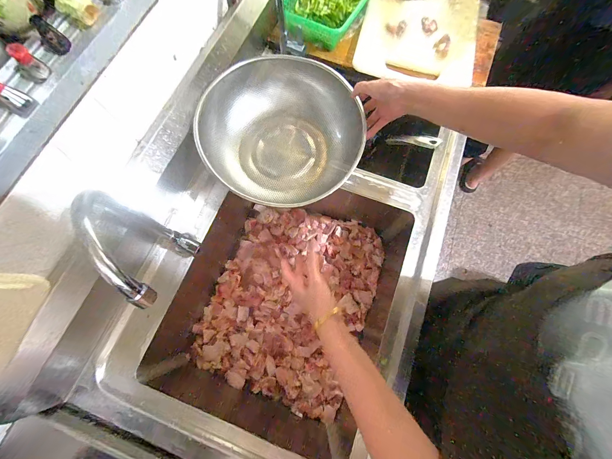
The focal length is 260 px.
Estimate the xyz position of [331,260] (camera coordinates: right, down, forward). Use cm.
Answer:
(7.1, 8.7, 74.0)

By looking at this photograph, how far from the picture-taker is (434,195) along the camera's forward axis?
594 millimetres

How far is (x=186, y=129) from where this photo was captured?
20.34 inches

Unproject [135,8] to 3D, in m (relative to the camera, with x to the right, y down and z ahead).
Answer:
(-0.259, -0.336, 0.397)

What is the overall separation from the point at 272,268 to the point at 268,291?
0.07 metres

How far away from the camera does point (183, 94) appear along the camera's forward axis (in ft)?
1.69

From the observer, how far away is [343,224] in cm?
76.6

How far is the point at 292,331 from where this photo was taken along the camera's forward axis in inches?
29.20

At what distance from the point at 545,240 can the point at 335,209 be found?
132.4cm

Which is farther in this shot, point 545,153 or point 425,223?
point 425,223

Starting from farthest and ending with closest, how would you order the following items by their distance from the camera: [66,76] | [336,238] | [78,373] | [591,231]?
[591,231] > [336,238] > [78,373] > [66,76]

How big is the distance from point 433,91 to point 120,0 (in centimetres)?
48.7

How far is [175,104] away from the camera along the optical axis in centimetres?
50.0

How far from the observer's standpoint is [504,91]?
365 mm

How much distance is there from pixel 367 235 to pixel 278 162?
33.3cm

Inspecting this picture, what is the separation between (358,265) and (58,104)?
670mm

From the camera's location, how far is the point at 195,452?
0.45 metres

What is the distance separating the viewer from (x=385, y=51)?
0.67 meters

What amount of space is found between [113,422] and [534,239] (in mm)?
1842

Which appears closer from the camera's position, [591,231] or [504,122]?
[504,122]

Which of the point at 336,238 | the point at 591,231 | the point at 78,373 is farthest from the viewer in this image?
the point at 591,231

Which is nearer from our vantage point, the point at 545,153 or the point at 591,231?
the point at 545,153

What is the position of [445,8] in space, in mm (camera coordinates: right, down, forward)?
(384, -607, 715)
